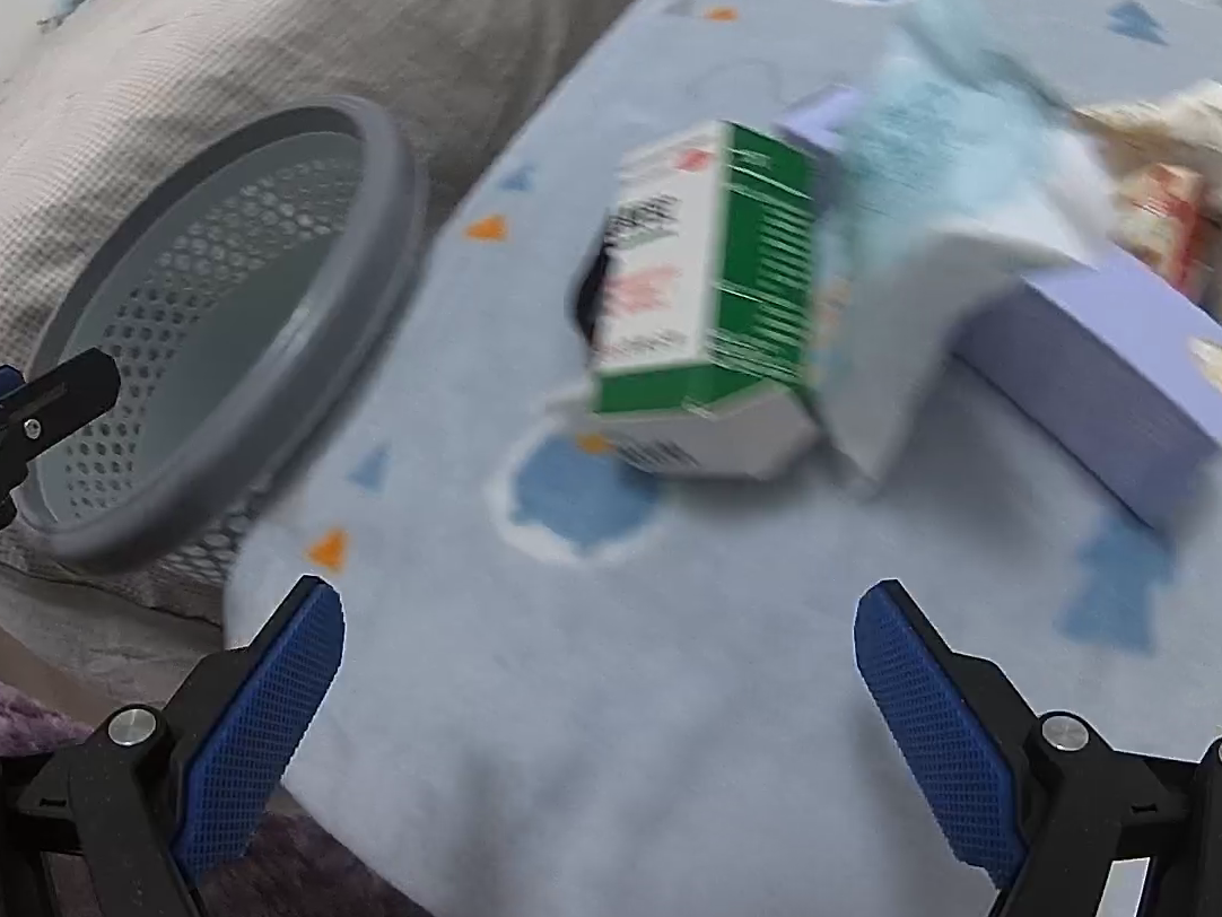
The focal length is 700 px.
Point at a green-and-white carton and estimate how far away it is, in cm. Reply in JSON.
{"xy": [709, 286], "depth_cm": 15.7}
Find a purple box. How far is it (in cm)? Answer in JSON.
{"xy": [1142, 387], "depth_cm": 12.0}
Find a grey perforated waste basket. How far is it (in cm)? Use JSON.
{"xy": [238, 300], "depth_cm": 41.4}
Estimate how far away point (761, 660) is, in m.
0.15
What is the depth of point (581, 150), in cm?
27.5
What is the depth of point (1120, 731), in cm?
11.6
